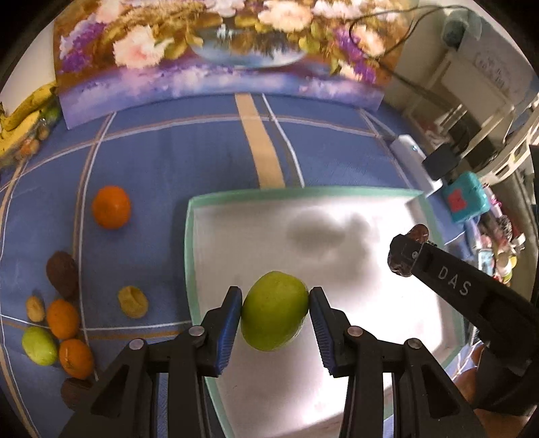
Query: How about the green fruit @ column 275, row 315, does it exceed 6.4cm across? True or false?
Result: false
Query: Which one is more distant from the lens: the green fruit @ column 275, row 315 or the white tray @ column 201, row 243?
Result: Depth comparison of the green fruit @ column 275, row 315 and the white tray @ column 201, row 243: the farther is the white tray.
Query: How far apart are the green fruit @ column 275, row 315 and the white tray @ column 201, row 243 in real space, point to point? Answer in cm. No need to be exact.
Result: The green fruit @ column 275, row 315 and the white tray @ column 201, row 243 are 9cm apart.
